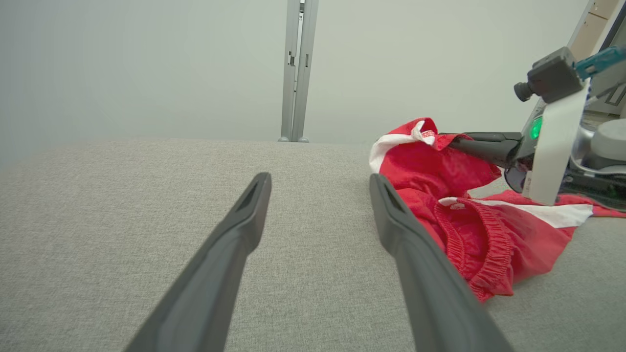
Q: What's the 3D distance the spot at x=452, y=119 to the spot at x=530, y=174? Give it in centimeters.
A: About 78.5 cm.
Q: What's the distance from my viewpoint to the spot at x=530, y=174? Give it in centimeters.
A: About 20.6 cm.
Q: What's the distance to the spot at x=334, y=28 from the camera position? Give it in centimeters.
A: About 66.3 cm.
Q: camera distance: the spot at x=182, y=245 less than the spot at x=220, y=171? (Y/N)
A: Y.
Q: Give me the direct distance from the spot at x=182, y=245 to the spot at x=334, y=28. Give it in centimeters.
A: About 66.4 cm.
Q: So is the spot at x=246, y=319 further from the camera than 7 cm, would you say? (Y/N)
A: Y.
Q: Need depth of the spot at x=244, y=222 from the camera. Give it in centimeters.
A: About 7.8 cm.
